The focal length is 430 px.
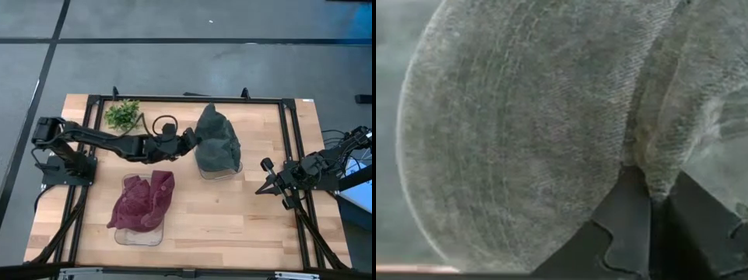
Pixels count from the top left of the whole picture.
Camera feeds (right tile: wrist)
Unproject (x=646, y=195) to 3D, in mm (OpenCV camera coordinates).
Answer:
(17, 11, 86)

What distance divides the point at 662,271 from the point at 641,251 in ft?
0.068

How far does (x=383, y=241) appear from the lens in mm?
227

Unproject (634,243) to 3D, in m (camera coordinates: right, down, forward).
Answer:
(0.011, 0.016, 0.066)

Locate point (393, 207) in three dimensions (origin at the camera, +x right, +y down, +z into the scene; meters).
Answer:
(-0.084, 0.034, 0.226)

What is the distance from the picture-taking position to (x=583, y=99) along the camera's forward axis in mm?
114

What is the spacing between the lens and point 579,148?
0.385 ft

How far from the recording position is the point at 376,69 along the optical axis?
21.8 cm

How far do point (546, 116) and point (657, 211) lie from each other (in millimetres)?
47

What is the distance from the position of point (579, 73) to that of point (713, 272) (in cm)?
6.7

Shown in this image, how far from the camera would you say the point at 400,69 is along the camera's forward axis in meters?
0.218

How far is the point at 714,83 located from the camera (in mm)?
97

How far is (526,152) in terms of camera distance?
0.123 m

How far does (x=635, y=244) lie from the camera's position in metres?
0.065

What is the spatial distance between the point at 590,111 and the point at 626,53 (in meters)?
0.018

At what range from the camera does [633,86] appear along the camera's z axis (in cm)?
10.8

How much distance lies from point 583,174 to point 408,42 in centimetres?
14.5
